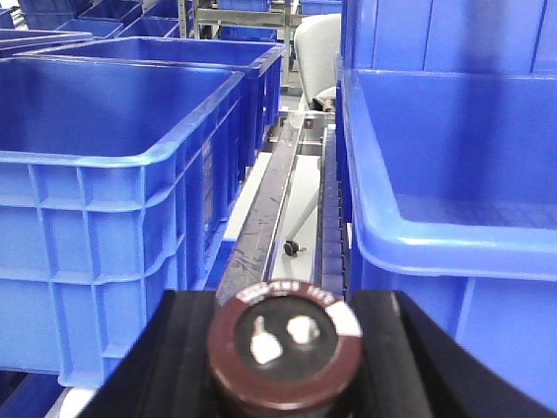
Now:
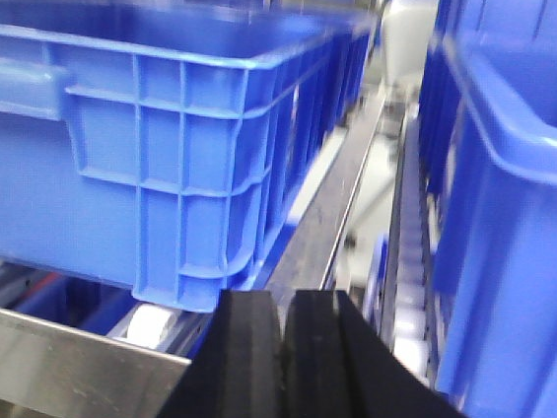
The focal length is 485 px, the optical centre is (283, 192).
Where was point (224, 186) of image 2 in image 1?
[136, 270]
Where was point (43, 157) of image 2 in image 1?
out of view
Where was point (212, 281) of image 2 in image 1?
hidden
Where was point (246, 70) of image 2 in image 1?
[142, 166]
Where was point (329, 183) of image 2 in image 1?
[251, 225]
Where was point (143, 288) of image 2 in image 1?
[69, 373]
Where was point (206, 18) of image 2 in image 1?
[113, 69]
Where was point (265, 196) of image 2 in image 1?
[183, 261]
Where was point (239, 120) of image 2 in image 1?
[142, 210]
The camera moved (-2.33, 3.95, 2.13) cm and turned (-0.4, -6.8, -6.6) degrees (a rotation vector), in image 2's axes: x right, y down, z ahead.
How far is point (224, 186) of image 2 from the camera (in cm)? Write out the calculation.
In image 1: (136, 270)
Lens distortion: small
Without the rotation = (136, 270) rotated by (0.4, 6.8, 6.6) degrees = (189, 251)
Parallax in y = 251 - 186 = 65 px
Pixels from centre = 251 - 192 = 59 px
Depth = (focal length * move down - pixels from centre * move ahead) / parallax = (485 * 3.95 - 59 * 2.13) / 65 = (1915.75 - 125.67) / 65 = 1790.08 / 65 = 27.5 cm
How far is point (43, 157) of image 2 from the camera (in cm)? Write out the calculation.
In image 1: out of view, so can't triangulate
Depth ≈ 28.6 cm
